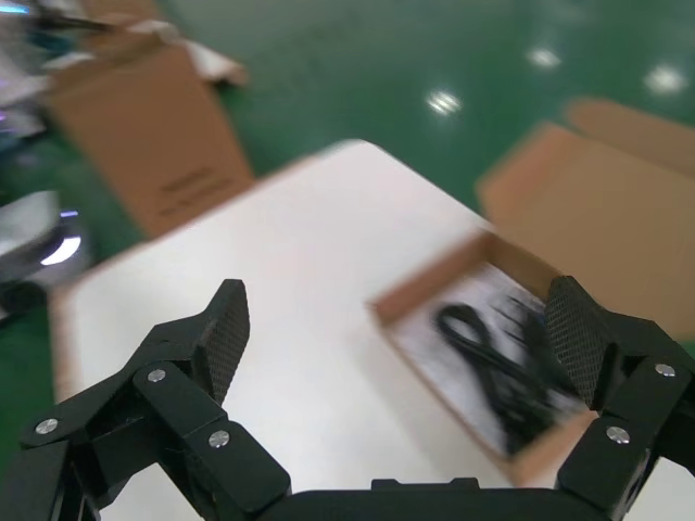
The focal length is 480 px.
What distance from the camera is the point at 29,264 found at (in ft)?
6.303

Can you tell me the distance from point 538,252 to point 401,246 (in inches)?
7.19

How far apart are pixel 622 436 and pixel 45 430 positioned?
104mm

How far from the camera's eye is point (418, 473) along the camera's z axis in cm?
42.7

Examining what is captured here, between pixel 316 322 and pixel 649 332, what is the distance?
0.486 metres

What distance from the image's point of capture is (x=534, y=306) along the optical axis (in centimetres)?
50.1

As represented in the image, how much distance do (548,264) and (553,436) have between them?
17.8 cm

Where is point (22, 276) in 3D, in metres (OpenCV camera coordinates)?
(-1.287, 0.063, 1.930)

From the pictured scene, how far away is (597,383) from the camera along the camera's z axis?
0.376 ft

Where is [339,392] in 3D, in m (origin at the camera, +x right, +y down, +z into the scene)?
(-0.008, 0.142, 0.509)

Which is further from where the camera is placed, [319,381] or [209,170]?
[209,170]

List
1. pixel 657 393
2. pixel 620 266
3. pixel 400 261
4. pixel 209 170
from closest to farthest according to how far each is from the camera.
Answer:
pixel 657 393, pixel 620 266, pixel 400 261, pixel 209 170

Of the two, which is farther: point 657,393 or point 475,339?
point 475,339

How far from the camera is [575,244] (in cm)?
48.5

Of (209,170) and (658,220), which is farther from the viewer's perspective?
(209,170)

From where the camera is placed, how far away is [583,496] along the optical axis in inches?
2.65

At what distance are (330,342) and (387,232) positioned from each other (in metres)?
0.177

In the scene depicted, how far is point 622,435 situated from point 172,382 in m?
0.085

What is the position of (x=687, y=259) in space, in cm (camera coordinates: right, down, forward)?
(32.5, -0.1, 43.2)

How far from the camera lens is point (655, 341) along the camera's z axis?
0.350 feet

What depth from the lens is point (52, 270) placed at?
1.966 meters

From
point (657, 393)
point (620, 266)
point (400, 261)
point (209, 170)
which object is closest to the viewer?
point (657, 393)

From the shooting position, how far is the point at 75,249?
1.989m
